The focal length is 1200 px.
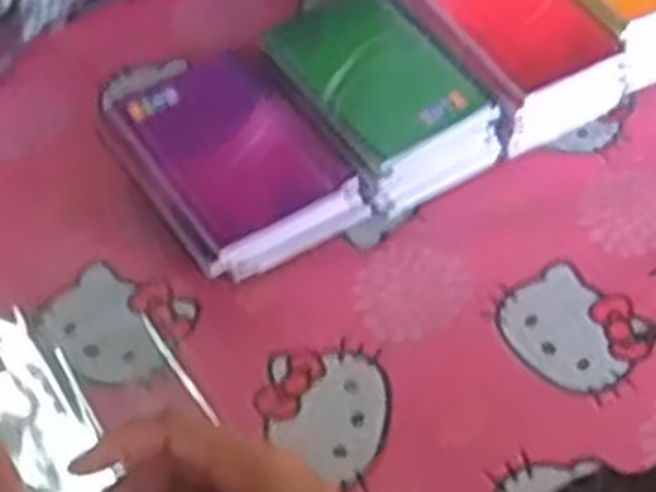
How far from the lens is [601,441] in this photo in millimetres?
645

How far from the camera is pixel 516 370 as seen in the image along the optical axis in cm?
66.7

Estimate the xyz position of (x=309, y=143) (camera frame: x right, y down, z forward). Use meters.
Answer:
(-0.011, -0.060, 0.697)

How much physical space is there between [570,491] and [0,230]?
1.196ft

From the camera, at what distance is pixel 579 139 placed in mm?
771

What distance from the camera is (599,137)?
77.0cm

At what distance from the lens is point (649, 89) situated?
786 mm

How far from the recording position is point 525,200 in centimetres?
74.0

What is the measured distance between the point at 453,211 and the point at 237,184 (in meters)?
0.14

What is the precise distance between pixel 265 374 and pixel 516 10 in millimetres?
291

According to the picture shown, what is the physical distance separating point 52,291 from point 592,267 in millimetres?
317

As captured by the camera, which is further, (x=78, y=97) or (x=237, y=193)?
(x=78, y=97)

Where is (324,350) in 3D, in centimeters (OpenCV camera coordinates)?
(-0.2, 5.8, 67.6)

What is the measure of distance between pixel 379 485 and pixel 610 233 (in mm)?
216

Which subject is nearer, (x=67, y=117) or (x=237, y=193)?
(x=237, y=193)

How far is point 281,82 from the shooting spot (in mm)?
719

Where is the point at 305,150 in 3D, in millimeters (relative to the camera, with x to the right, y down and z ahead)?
(-13, -55, 695)

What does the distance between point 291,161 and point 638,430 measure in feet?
0.80

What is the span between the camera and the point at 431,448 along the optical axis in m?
0.64

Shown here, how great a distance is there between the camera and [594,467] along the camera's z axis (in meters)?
0.63
